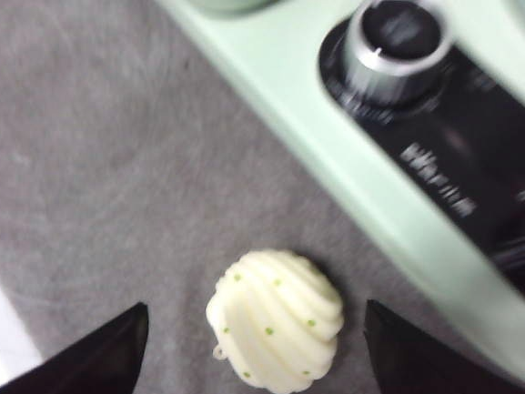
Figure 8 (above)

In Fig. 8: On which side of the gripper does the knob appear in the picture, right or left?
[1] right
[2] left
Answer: 1
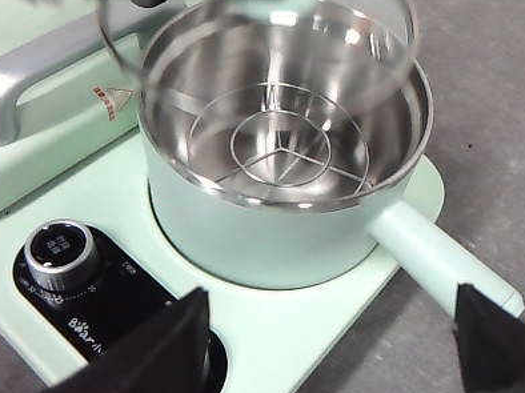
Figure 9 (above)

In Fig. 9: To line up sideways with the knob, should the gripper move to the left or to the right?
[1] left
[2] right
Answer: 1
